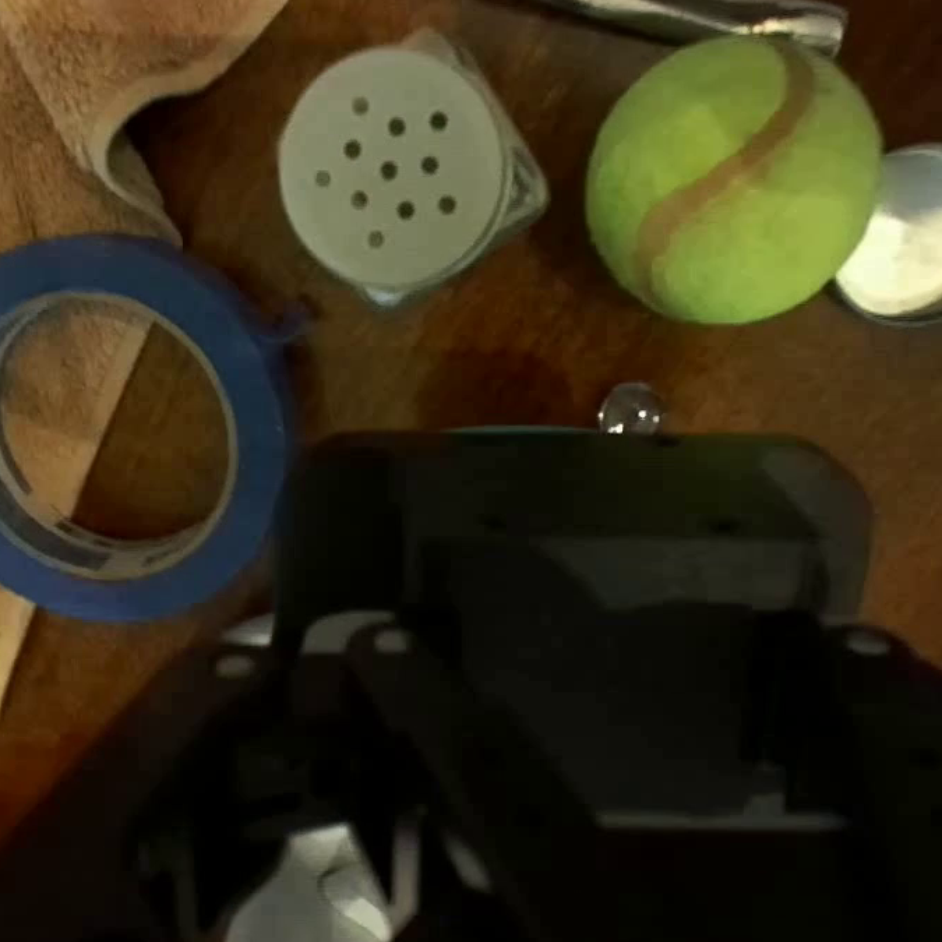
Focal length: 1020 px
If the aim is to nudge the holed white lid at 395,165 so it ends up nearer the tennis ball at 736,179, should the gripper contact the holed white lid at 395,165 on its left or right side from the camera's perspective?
left
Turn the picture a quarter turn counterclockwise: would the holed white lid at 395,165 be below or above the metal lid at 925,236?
below
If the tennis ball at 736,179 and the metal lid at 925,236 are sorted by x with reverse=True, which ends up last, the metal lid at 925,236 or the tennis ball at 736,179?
the tennis ball
